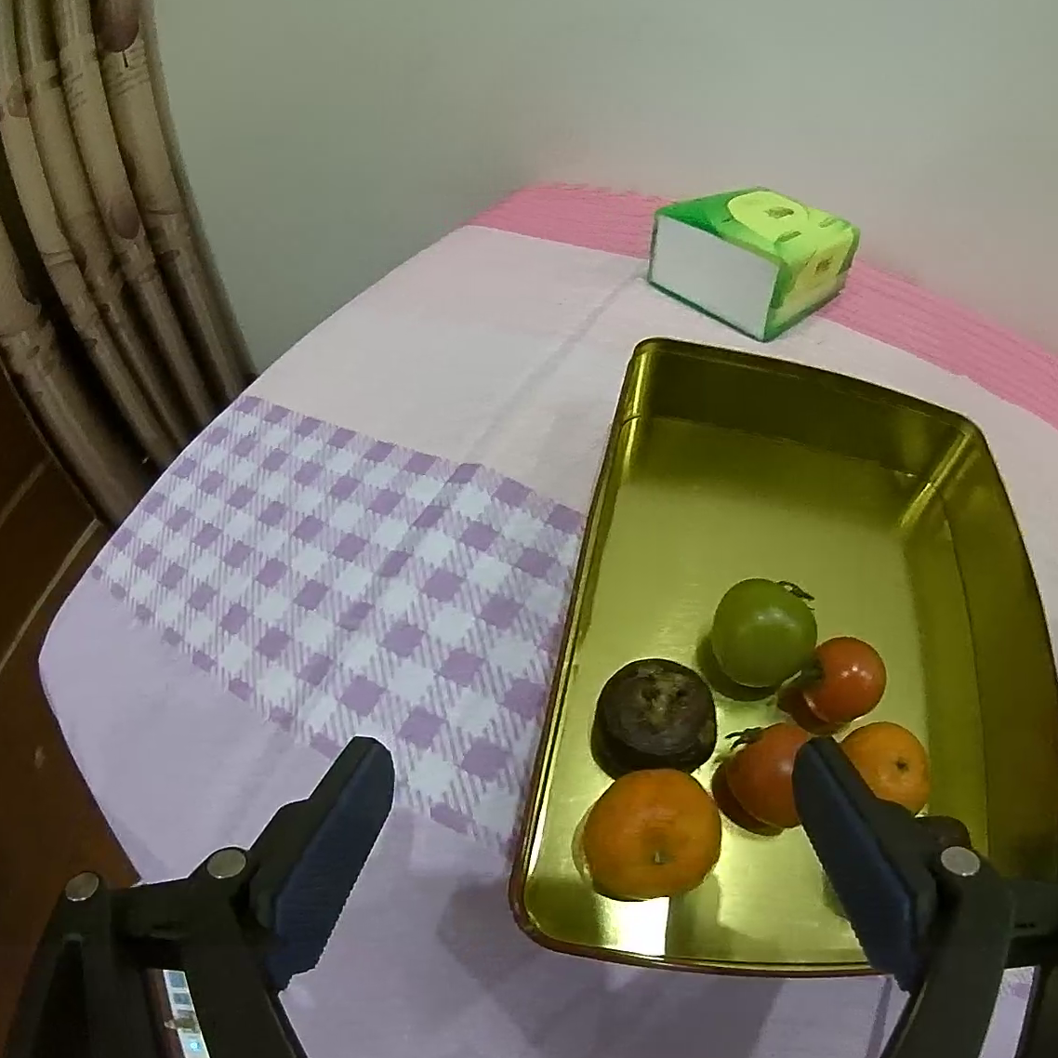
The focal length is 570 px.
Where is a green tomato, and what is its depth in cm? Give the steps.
Position in the image: (764, 633)
Opposite edges: (763, 578), (763, 687)
Size in the image = 687 - 578 = 109 px
Actual size ≈ 3.7 cm
Depth = focal length × actual size / size in the image = 570 × 3.7 / 109 = 19.3 cm
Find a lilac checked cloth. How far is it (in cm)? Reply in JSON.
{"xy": [372, 588], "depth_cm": 21.7}
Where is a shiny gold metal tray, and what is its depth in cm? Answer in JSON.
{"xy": [744, 466], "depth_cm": 26.0}
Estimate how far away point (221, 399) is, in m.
0.90
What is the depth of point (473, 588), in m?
0.22
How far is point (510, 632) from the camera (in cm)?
21.0
